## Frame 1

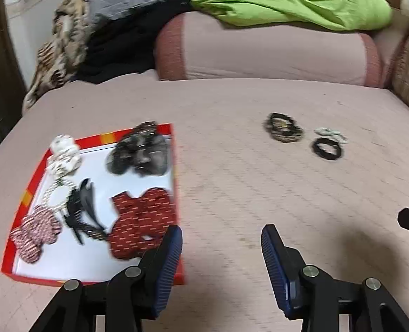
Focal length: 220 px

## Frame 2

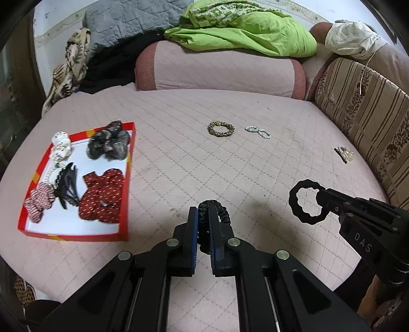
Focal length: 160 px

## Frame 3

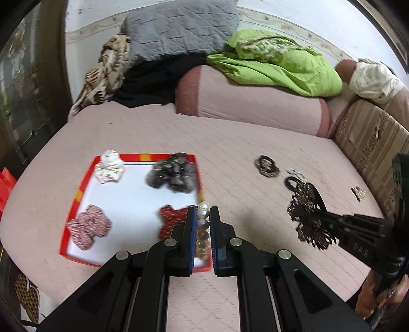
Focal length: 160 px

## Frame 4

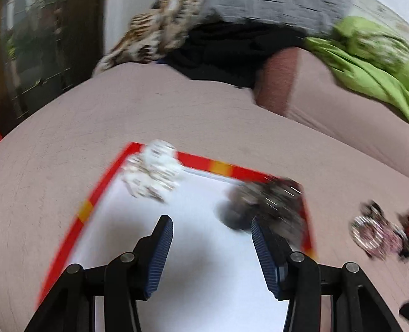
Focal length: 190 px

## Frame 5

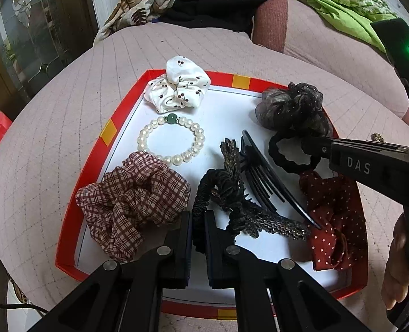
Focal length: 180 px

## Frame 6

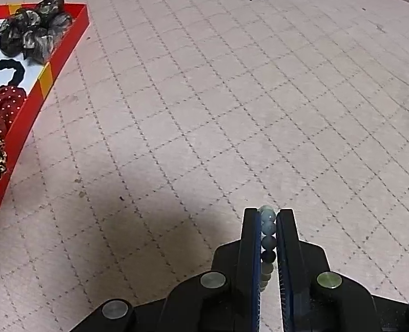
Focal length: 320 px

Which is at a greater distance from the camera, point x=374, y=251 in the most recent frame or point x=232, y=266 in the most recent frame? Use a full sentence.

Measured from the camera, the farther of point x=374, y=251 in the most recent frame and point x=232, y=266 in the most recent frame is point x=374, y=251 in the most recent frame.

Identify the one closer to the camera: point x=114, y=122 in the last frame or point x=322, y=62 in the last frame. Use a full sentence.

When point x=114, y=122 in the last frame and point x=322, y=62 in the last frame are compared by distance to the camera, the closer is point x=114, y=122 in the last frame.

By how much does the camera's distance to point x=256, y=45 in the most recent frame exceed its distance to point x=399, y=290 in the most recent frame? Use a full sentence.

The camera's distance to point x=256, y=45 in the most recent frame is greater than its distance to point x=399, y=290 in the most recent frame by 14.6 cm.

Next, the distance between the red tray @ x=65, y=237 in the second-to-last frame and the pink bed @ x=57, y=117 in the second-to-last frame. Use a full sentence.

The direct distance between the red tray @ x=65, y=237 in the second-to-last frame and the pink bed @ x=57, y=117 in the second-to-last frame works out to 23.4 cm.

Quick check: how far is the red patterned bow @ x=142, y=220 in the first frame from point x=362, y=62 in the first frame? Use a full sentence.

The straight-line distance between the red patterned bow @ x=142, y=220 in the first frame and point x=362, y=62 in the first frame is 81.0 cm.

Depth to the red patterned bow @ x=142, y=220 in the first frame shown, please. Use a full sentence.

The distance between the camera and the red patterned bow @ x=142, y=220 in the first frame shown comes out to 22.0 cm.

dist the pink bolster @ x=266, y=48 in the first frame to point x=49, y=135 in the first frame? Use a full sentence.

The 3D distance between the pink bolster @ x=266, y=48 in the first frame and point x=49, y=135 in the first frame comes to 65.8 cm.

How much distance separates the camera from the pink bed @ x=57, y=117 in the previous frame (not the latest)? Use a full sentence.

The pink bed @ x=57, y=117 in the previous frame (not the latest) is at a depth of 21.5 cm.

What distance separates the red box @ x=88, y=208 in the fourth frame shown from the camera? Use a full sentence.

The camera sees the red box @ x=88, y=208 in the fourth frame shown at a depth of 18.9 cm.

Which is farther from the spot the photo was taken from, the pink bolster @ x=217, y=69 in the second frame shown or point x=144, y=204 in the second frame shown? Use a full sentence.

Measured from the camera, the farther of the pink bolster @ x=217, y=69 in the second frame shown and point x=144, y=204 in the second frame shown is the pink bolster @ x=217, y=69 in the second frame shown.

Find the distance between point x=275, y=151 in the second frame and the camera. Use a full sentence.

The z-distance from the camera to point x=275, y=151 in the second frame is 33.5 cm.

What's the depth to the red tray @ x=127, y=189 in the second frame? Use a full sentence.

In camera coordinates, the red tray @ x=127, y=189 in the second frame has a depth of 22.8 cm.

